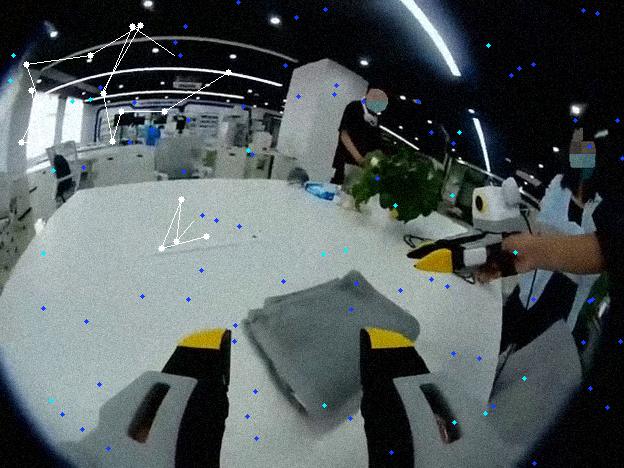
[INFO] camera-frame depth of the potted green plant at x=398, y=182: 0.7 m
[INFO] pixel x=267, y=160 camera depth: 4.1 m
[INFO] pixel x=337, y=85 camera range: 2.8 m
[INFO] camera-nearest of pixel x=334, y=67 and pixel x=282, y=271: Pixel x=282, y=271
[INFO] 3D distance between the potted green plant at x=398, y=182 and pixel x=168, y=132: 3.4 m
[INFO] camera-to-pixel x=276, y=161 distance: 3.6 m
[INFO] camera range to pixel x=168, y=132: 2.4 m
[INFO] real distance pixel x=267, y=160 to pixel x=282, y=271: 4.1 m
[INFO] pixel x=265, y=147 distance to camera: 3.0 m
